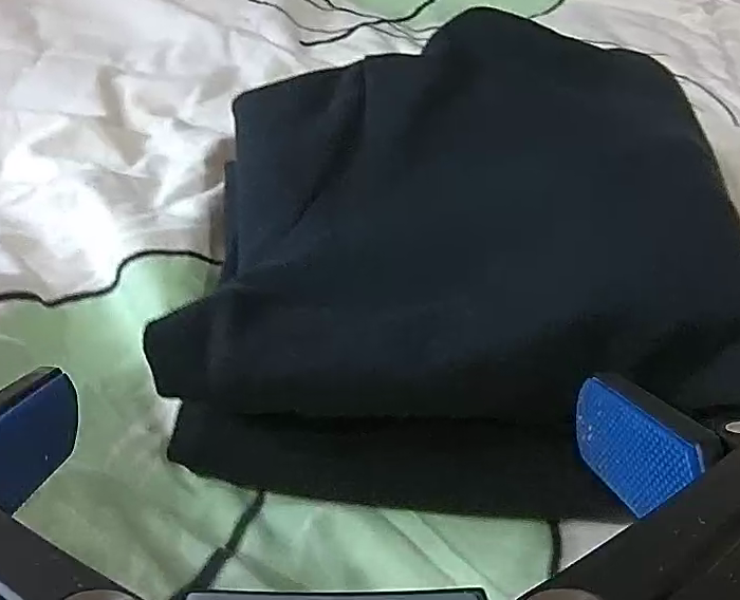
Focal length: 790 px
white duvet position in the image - (19, 83)
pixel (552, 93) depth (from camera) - 0.356m
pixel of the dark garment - (474, 232)
